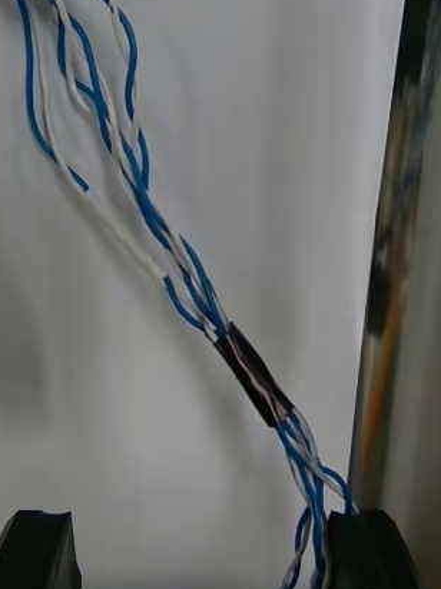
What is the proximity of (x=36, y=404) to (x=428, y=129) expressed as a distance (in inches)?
3.76

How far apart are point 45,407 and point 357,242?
0.07 m

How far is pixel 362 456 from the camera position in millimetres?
138

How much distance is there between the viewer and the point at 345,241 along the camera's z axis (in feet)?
0.39

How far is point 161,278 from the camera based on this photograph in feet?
0.37

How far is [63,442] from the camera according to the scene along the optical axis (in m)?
0.12

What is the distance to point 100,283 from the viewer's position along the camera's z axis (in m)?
0.11

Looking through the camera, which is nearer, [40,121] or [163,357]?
[40,121]

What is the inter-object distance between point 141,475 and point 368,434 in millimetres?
53

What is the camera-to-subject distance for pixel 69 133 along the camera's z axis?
0.10m

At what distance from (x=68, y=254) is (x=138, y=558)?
3.12 inches

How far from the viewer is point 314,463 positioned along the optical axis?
13.8cm

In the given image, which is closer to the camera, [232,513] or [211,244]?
[211,244]

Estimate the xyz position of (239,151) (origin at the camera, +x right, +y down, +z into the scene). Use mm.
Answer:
(4, -27, 106)

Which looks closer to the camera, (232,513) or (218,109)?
(218,109)

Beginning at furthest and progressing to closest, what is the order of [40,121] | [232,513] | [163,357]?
[232,513] > [163,357] > [40,121]

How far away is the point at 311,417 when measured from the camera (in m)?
0.13

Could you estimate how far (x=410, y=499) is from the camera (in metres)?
0.13

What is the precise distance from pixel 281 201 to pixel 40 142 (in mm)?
47

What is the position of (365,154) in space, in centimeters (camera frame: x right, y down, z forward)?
(2.9, -2.8, 11.1)

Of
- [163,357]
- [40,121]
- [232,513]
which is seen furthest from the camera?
[232,513]

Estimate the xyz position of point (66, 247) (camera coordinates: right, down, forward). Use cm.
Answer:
(-2.9, -0.9, 10.7)
